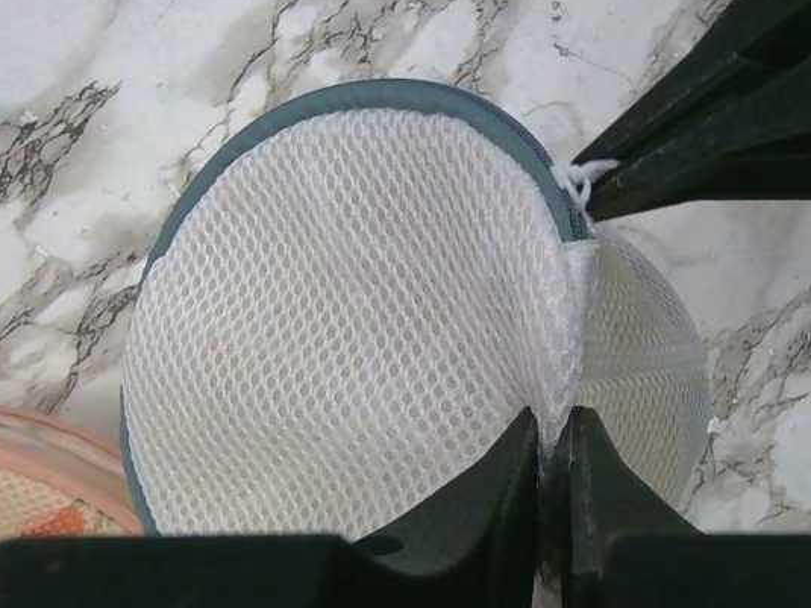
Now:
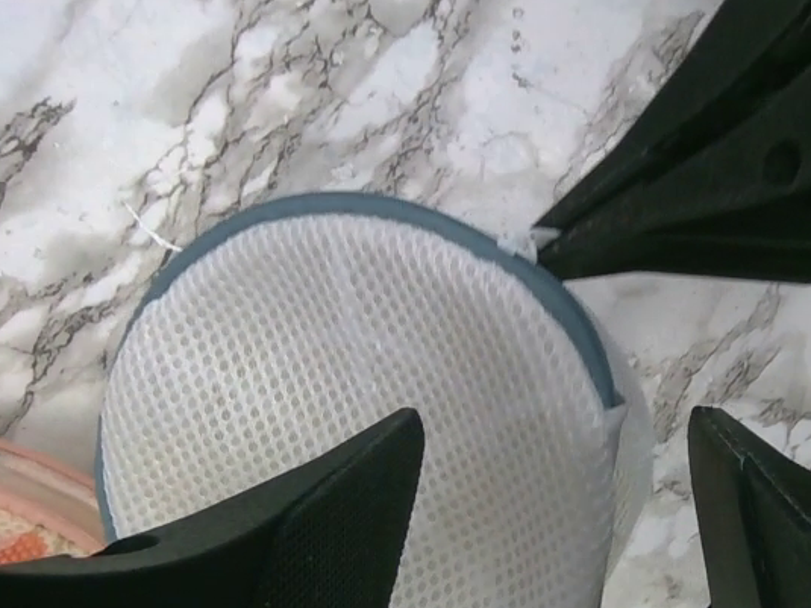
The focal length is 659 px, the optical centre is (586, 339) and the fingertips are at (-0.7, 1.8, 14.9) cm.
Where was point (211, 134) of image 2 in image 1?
[252, 111]
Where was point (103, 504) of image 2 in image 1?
[131, 472]
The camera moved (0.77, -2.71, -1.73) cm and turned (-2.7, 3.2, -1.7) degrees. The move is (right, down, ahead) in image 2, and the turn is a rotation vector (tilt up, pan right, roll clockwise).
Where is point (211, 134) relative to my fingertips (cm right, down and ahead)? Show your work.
In image 1: (252, 111)
Lens distortion: small
Without the rotation = (252, 111) rotated by (2.7, -3.2, 1.7) degrees = (205, 57)
Parallax in y = 57 - 134 = -77 px
Pixels from centre = 57 - 339 = -282 px
Depth = (focal length * move down - pixels from centre * move ahead) / parallax = (659 * (-2.71) - (-282) * (-1.73)) / (-77) = (-1785.89 - 487.86) / (-77) = -2273.75 / (-77) = 29.5 cm
Right of the camera: about -17.0 cm
Down from the camera: about -9.3 cm
Offset = (right, down, depth) - fingertips = (-17.0, -9.3, 29.5) - (-0.7, 1.8, 14.9) = (-16.3, -11.1, 14.6) cm
Between the fingers? no
